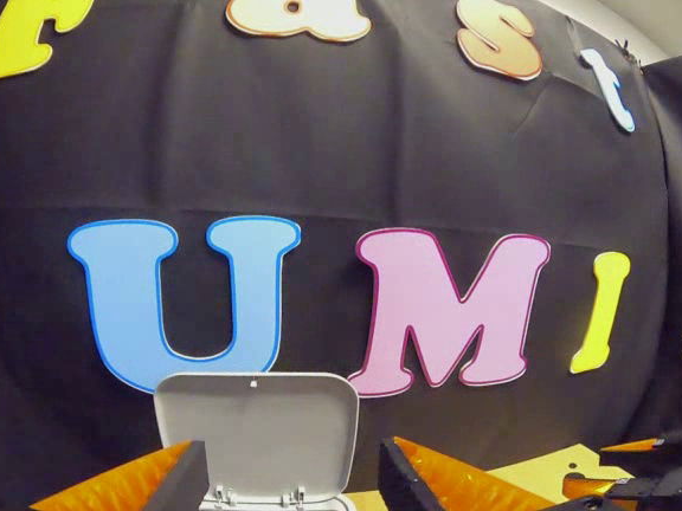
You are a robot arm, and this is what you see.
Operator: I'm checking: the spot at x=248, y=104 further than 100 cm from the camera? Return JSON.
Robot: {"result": false}
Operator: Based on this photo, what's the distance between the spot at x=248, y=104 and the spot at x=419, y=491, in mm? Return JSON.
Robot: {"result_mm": 561}
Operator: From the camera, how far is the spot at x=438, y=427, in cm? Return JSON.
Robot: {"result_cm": 63.7}
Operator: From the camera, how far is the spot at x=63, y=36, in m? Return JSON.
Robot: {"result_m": 0.416}
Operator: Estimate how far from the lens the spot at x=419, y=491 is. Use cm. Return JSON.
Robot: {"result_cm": 9.2}
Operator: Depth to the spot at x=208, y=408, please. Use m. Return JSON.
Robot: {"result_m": 0.313}
